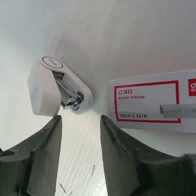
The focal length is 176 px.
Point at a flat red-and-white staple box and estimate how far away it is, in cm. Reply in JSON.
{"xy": [165, 100], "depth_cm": 10.8}
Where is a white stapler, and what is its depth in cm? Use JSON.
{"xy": [51, 88], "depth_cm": 13.7}
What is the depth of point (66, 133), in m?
0.19
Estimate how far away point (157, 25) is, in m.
0.12
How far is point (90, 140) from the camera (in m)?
0.17
